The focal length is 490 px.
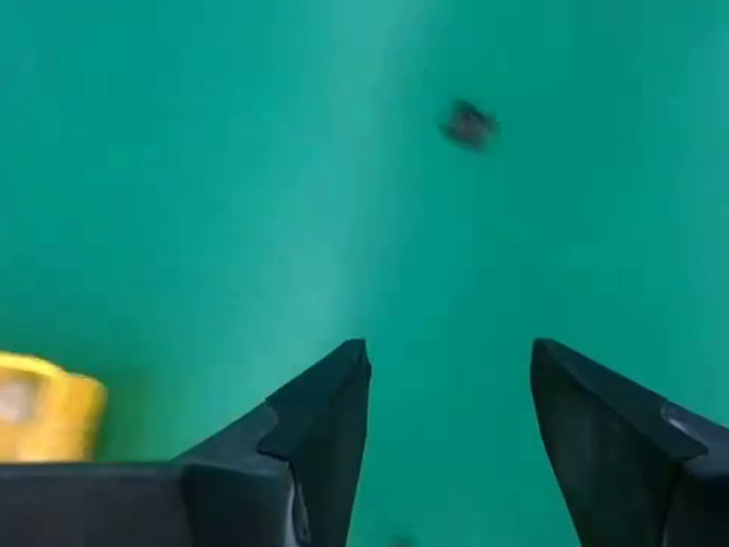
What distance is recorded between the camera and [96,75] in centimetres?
28.7

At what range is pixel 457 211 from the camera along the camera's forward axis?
0.874 ft

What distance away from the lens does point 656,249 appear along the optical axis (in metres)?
0.260

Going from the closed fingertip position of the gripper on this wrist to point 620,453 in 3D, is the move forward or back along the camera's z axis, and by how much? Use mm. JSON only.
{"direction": "back", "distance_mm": 41}

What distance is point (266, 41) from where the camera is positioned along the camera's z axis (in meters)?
0.291

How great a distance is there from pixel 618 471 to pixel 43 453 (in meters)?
0.215

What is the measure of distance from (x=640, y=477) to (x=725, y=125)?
0.303 m

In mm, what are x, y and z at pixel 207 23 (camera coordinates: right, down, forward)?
(-91, -146, 294)

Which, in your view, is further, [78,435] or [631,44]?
[631,44]

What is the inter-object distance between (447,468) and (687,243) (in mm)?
181

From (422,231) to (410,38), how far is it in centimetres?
12.0

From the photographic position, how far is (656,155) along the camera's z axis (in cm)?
27.3

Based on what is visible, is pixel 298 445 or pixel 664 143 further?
pixel 664 143

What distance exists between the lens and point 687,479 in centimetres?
5.3

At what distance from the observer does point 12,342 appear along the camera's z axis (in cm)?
25.3

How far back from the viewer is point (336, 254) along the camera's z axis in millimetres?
262

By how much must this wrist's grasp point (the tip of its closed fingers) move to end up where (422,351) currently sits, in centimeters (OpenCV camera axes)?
(1.1, 2.0, 14.1)

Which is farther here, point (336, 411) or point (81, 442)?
point (81, 442)

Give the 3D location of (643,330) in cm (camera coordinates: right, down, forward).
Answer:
(14.9, 3.0, 25.0)

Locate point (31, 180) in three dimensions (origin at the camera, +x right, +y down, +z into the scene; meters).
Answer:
(-0.176, -0.049, 0.273)

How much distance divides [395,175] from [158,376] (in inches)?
6.26

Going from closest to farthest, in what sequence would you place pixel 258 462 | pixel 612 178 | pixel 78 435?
pixel 258 462
pixel 78 435
pixel 612 178

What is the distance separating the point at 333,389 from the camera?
0.260 feet

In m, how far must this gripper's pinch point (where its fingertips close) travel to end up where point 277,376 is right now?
0.155

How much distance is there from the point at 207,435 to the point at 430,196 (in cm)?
16.6

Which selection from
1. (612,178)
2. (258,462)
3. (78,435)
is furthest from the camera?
(612,178)

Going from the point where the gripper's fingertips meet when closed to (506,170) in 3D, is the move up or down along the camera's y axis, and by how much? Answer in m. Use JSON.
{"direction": "up", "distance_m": 0.078}
